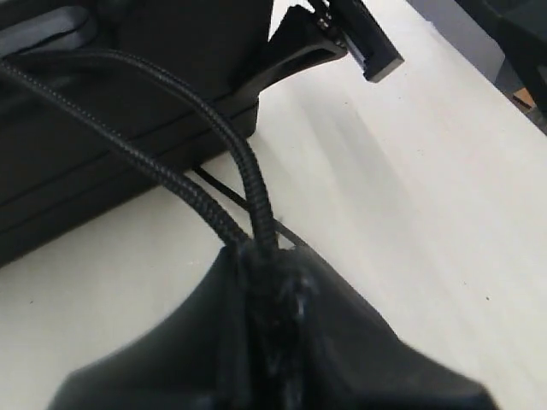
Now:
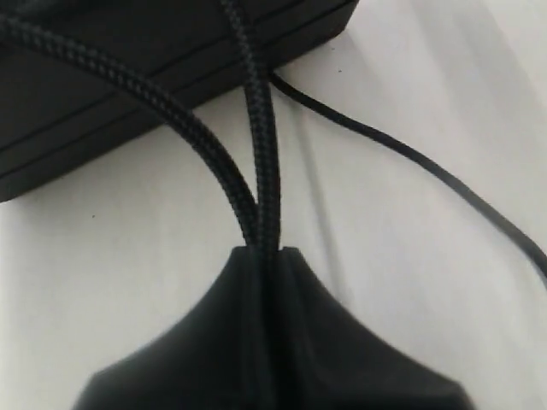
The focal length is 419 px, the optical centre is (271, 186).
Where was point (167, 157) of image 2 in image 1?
[99, 243]
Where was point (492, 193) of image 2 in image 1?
[364, 248]
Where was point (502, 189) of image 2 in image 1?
[372, 244]
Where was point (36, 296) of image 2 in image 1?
out of view
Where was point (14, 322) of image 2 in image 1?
out of view
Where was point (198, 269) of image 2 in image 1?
[124, 339]
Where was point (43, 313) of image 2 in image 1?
out of view
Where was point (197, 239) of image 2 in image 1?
[123, 312]
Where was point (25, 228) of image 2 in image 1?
out of view
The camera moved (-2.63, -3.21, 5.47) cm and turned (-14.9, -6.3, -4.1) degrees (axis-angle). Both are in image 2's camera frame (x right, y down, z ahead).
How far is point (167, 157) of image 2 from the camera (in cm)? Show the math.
Match in image 1: (99, 243)
Lens distortion: small
Corrected for the turn = (99, 243) rotated by (14.9, 6.3, 4.1) degrees = (151, 123)
Parallax in y = 123 - 157 = -34 px
Pixels from centre = 123 - 186 = -63 px
Depth = (focal length * move down - pixels from centre * move ahead) / parallax = (419 * (-3.21) - (-63) * 5.47) / (-34) = (-1344.99 - (-344.61)) / (-34) = -1000.38 / (-34) = 29.4 cm
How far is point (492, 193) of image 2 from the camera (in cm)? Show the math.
Match in image 1: (364, 248)
Lens distortion: small
Corrected for the turn = (364, 248) rotated by (14.9, 6.3, 4.1) degrees = (412, 147)
Parallax in x = 412 - 492 = -80 px
Pixels from centre = 412 - 271 = 141 px
Depth = (focal length * move right - pixels from centre * move ahead) / parallax = (419 * (-2.63) - 141 * 5.47) / (-80) = (-1101.97 - 771.27) / (-80) = -1873.24 / (-80) = 23.4 cm
